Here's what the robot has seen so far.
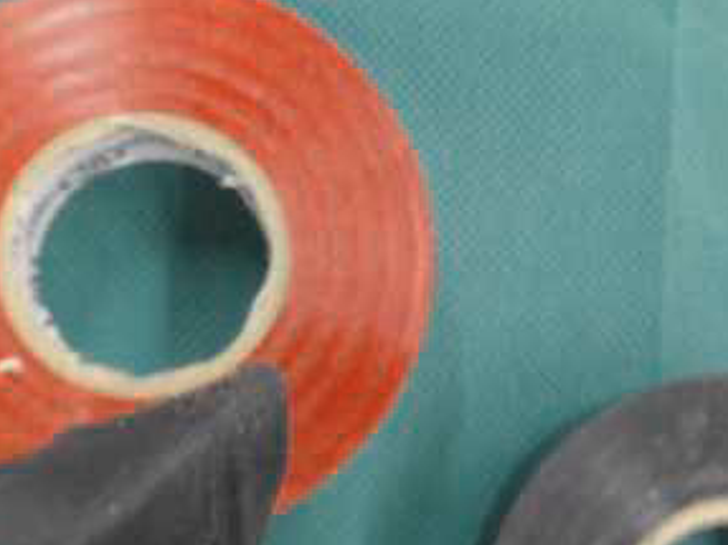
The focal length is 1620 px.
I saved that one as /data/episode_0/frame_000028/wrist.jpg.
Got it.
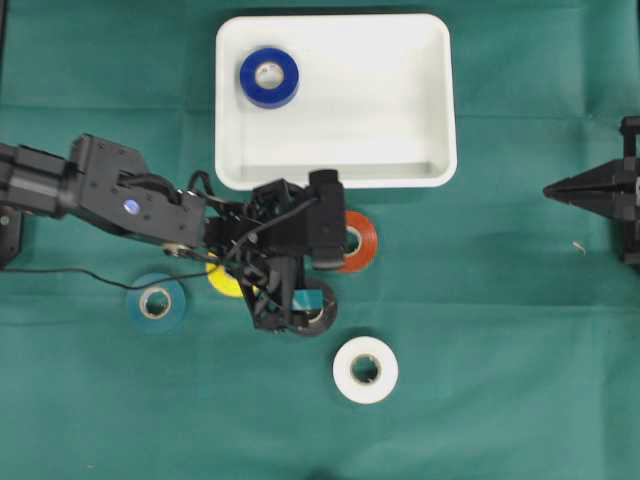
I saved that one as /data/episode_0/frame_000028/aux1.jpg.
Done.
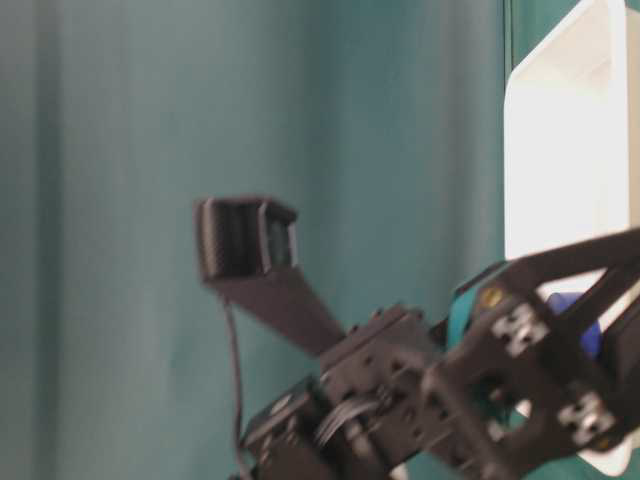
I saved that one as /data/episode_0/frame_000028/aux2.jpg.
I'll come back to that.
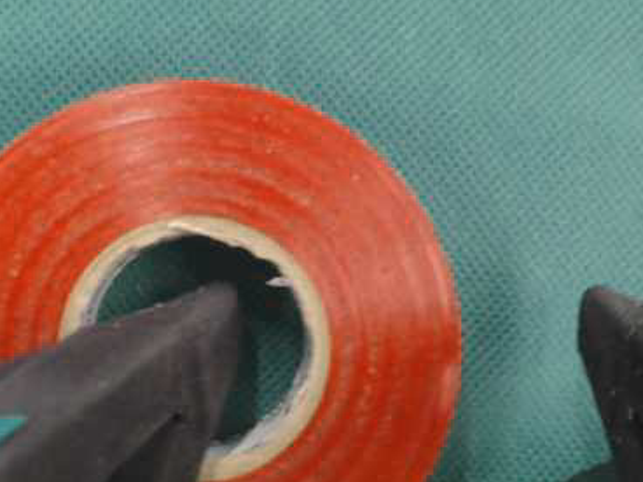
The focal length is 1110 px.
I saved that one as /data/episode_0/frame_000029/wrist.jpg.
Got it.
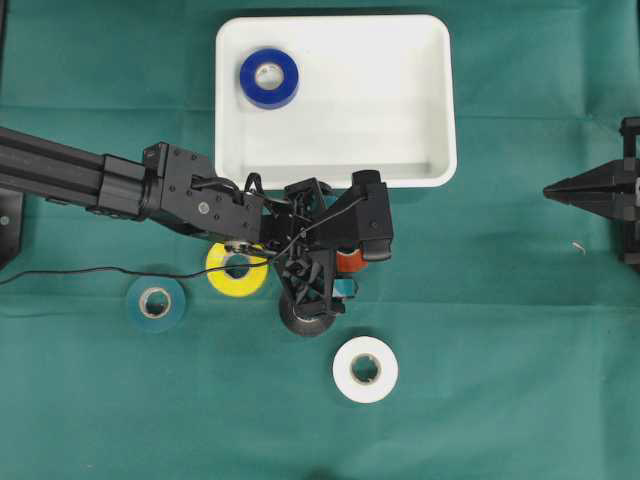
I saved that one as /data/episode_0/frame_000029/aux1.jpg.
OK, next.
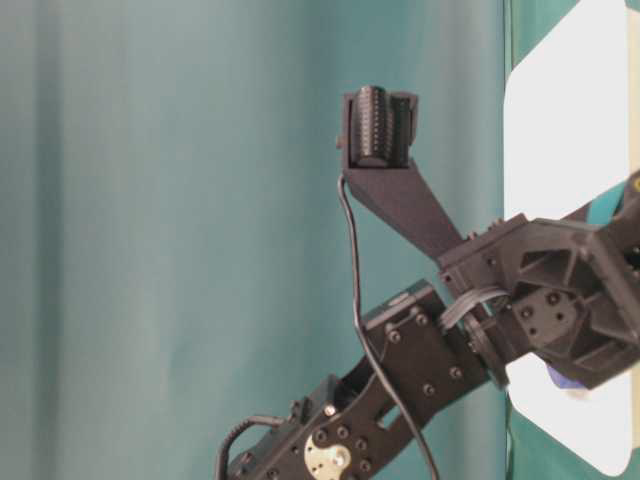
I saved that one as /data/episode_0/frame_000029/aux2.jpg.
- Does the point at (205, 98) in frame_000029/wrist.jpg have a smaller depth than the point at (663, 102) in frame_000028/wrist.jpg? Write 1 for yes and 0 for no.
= 1
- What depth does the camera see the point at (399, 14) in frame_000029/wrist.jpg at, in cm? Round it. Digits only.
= 17
